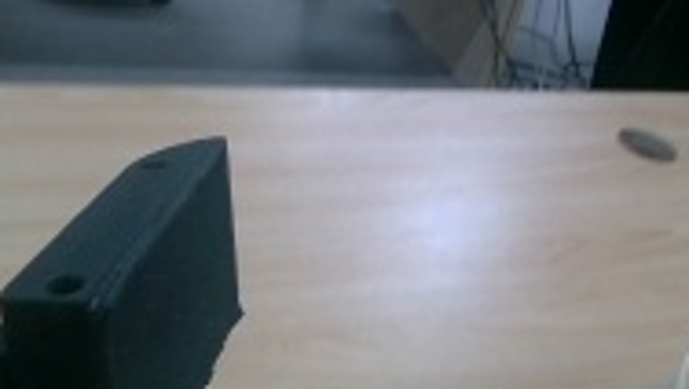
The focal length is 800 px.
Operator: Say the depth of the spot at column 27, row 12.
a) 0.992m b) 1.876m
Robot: b
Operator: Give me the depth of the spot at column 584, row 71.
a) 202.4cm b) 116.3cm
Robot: a
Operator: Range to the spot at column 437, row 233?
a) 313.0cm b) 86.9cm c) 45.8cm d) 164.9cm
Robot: c
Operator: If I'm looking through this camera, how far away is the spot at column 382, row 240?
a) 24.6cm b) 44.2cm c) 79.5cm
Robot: b
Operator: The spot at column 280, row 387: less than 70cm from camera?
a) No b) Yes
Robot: b
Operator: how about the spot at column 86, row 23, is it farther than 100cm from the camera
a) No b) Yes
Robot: b
